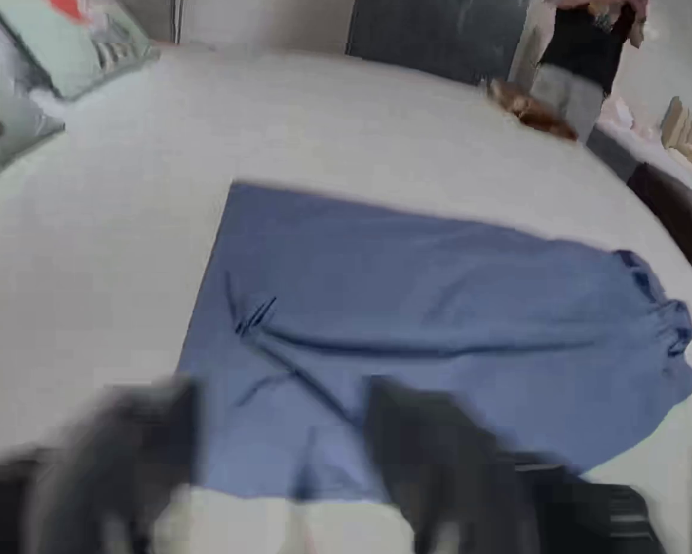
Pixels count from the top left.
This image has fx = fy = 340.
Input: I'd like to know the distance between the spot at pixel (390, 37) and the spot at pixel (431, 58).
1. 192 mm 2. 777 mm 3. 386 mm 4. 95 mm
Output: 3.
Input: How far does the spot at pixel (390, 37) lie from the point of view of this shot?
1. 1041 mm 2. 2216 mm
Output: 2.
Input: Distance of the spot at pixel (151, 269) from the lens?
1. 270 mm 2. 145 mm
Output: 1.
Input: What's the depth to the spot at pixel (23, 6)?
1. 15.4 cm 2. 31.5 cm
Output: 2.
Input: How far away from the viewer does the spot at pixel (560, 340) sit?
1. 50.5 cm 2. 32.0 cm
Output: 2.
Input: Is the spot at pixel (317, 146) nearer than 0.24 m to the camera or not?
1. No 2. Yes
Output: 1.
